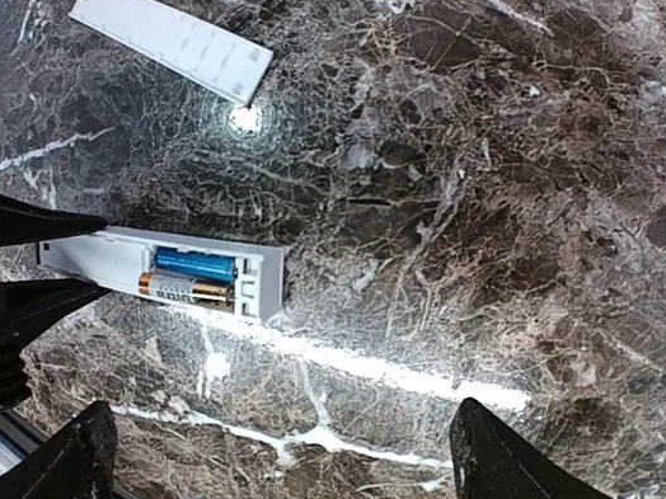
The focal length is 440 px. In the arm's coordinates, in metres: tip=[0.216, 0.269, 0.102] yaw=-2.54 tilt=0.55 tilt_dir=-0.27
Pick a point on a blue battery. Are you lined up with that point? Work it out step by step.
Blue battery: at (193, 264)
Where the gripper would land: (365, 322)
Error right in the image ~ -0.070 m
Error up in the image ~ 0.025 m
Image right, in the arm's axes = (cos(yaw), sin(yaw)) = (cos(-2.54), sin(-2.54)) = (-0.824, -0.566)
Image up, in the arm's axes = (-sin(yaw), cos(yaw)) = (0.566, -0.824)
Move = error right * image right + error up * image up = -0.070 * (-0.824, -0.566) + 0.025 * (0.566, -0.824) = (0.072, 0.019) m
Goal = tip + move = (0.216, 0.269) + (0.072, 0.019) = (0.288, 0.288) m
Length of the move = sqrt(0.072**2 + 0.019**2) = 0.074 m
Lined up (within 0.02 m)? 0.074 >= 0.02, so no
